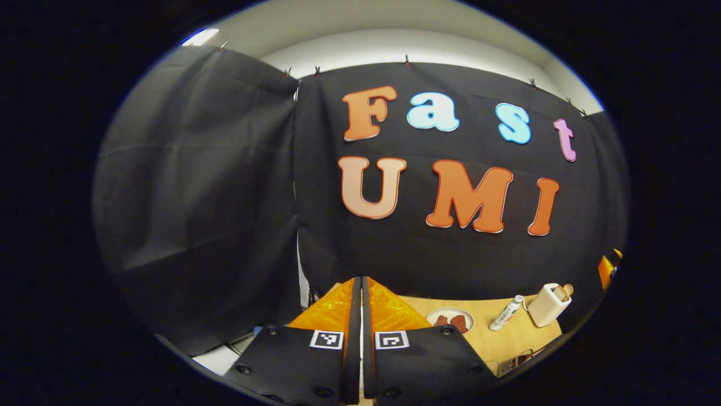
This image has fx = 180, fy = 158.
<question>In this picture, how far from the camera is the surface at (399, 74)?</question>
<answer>0.668 meters.</answer>
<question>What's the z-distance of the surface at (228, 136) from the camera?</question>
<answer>0.543 meters.</answer>
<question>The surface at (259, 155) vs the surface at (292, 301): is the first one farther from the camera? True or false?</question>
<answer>False.</answer>
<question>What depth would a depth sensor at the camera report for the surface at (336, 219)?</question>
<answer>0.962 meters.</answer>
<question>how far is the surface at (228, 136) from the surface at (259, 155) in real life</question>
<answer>0.196 meters.</answer>
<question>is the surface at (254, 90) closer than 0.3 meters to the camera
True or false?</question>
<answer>False.</answer>
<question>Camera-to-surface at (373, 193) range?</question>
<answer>0.817 meters.</answer>
